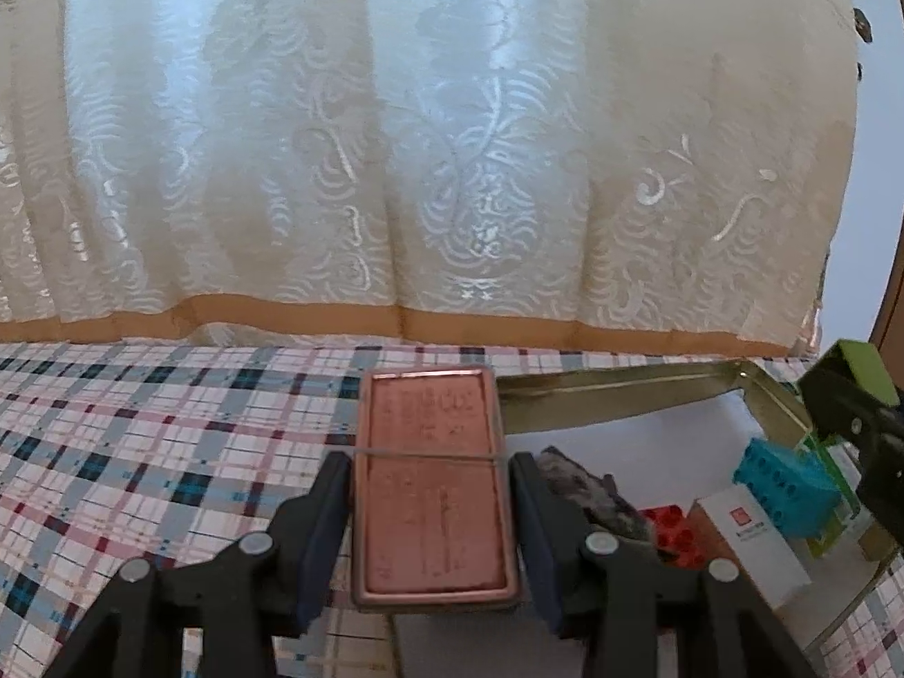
- For the flat copper-coloured tin located at (433, 495) to end up at the gold metal tray located at (620, 395), does it shift right or left?
- right
- From where the camera sits, is the gold metal tray located at (620, 395) closer or farther than the flat copper-coloured tin located at (433, 495)?
- farther
- Would a 0.03 meters gap between the fingers be too small for the flat copper-coloured tin located at (433, 495)? Write 1 for yes and 0 for no.
- 1
